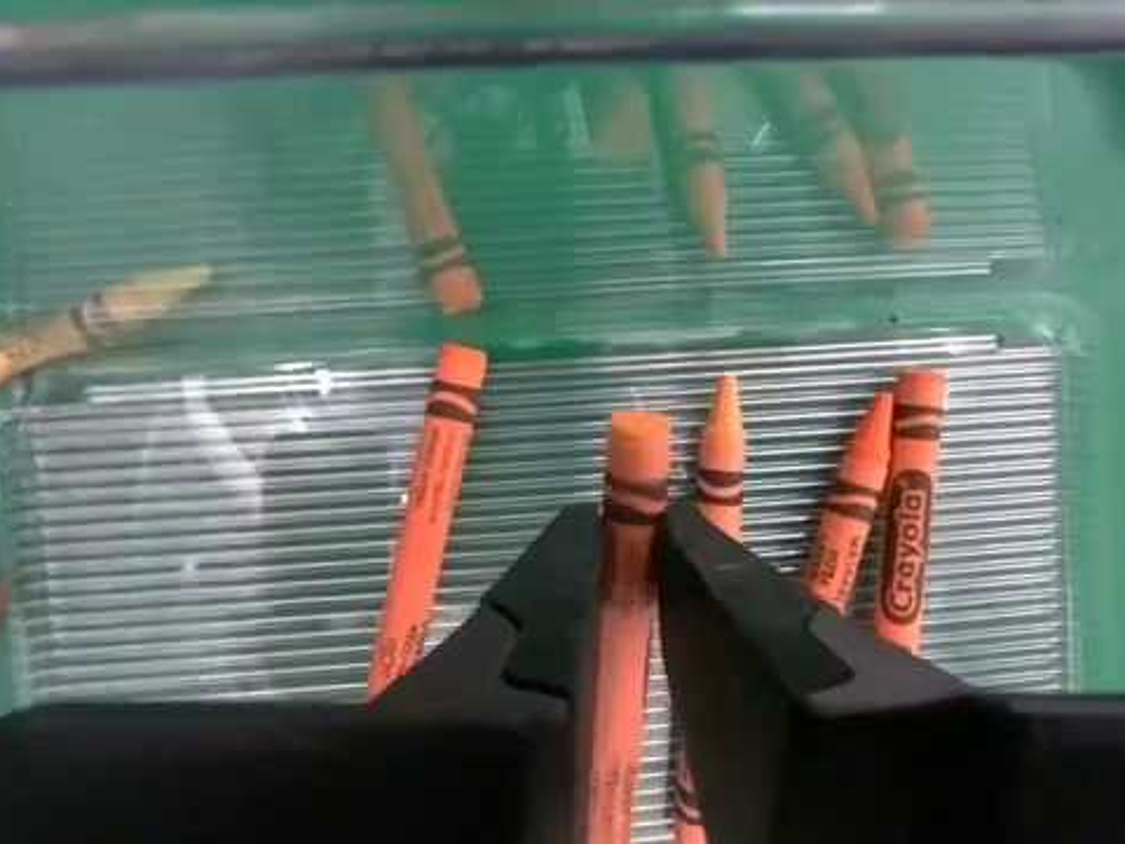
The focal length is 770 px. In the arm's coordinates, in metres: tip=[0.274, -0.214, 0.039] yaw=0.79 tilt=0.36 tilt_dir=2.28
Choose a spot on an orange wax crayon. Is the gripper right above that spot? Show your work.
Orange wax crayon: pixel (624, 584)
Spot straight below the gripper: (615, 511)
Error right in the image ≈ -0.003 m
Error up in the image ≈ -0.004 m
Image right, in the arm's axes = (cos(yaw), sin(yaw)) = (cos(0.79), sin(0.79)) = (0.704, 0.710)
Image up, in the arm's axes = (-sin(yaw), cos(yaw)) = (-0.710, 0.704)
Move = error right · image right + error up · image up = -0.003 · (0.704, 0.710) + (-0.004) · (-0.710, 0.704) = (0.001, -0.005) m
New position = tip + move = (0.274, -0.214) + (0.001, -0.005) = (0.275, -0.219) m
Length of the move = √(0.001² + (-0.005)²) = 0.005 m
Lined up (within 0.02 m)? 0.005 < 0.02, so yes
